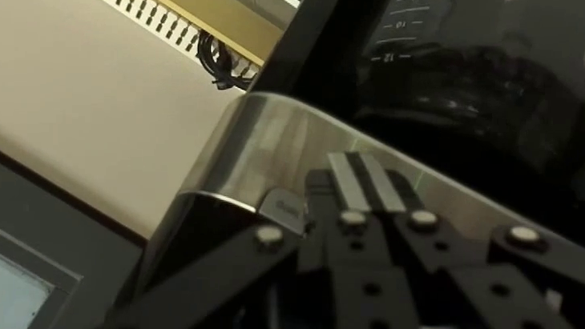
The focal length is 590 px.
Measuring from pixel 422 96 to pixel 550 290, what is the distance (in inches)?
6.04

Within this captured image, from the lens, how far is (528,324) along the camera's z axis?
9.4 cm

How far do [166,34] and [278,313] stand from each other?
55.2 cm

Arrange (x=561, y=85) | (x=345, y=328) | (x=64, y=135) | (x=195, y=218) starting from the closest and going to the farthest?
(x=345, y=328) < (x=195, y=218) < (x=561, y=85) < (x=64, y=135)

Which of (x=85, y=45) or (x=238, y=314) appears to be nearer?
(x=238, y=314)

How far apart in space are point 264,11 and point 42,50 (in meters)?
0.245

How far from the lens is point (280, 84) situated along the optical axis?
0.283 meters

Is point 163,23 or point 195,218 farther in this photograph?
point 163,23

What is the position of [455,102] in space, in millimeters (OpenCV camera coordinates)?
(70, -27, 258)

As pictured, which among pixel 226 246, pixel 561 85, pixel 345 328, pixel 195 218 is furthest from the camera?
pixel 561 85

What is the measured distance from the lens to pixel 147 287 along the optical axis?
7.94 inches

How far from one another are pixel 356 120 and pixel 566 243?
0.154 m

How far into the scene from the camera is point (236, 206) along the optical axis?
0.635 ft

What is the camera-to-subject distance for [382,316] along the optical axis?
94 mm

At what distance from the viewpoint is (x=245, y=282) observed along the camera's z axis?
0.107 metres

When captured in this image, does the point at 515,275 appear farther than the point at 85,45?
No

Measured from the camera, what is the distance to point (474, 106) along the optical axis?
0.844ft

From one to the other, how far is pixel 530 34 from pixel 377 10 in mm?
76

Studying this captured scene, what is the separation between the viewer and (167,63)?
63.6cm

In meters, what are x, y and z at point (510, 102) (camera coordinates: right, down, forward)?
(0.093, -0.027, 0.259)

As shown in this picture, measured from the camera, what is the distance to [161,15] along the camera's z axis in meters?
0.610

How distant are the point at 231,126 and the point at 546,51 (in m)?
0.148

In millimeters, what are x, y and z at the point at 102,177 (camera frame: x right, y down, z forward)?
(-191, 13, 579)
